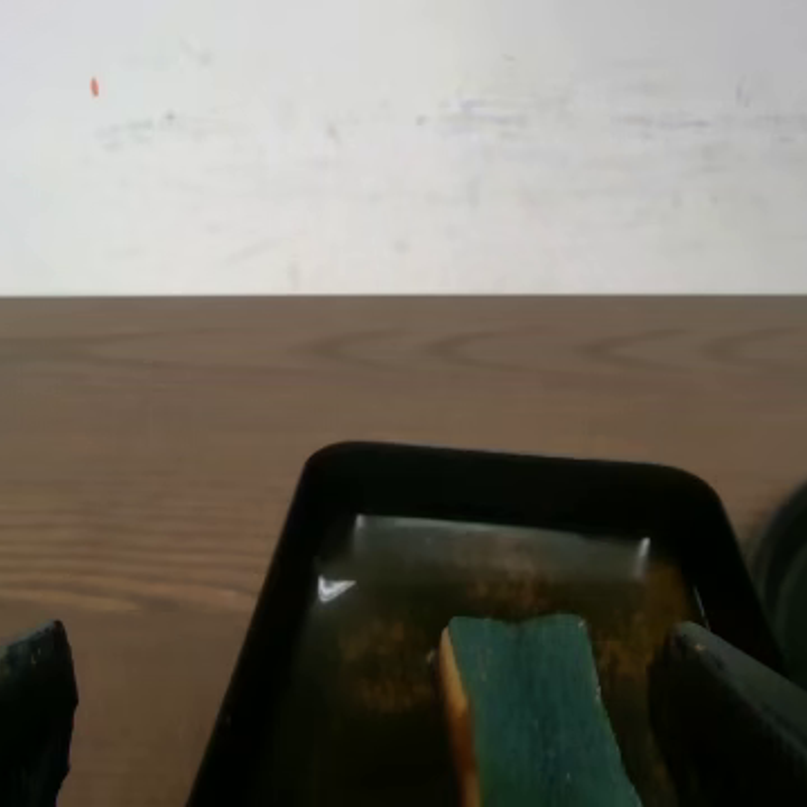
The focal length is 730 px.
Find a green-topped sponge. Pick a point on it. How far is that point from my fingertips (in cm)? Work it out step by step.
Where the fingertips would meet: pixel (358, 662), depth ≈ 9.5 cm
Green-topped sponge: pixel (530, 731), depth ≈ 23.2 cm
Ahead = object depth − fingertip depth = 23.2 − 9.5 = 13.7 cm
Right of the fingertips ≈ 5.3 cm
Down from the fingertips ≈ 7.1 cm
Distance = √(ahead² + right² + down²) = √(13.7² + 5.3² + 7.1²) = 16.3 cm
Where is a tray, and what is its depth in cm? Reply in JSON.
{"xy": [436, 534], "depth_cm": 35.5}
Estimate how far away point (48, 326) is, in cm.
56.5
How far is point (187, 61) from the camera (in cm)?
50.2
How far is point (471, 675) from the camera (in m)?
0.250
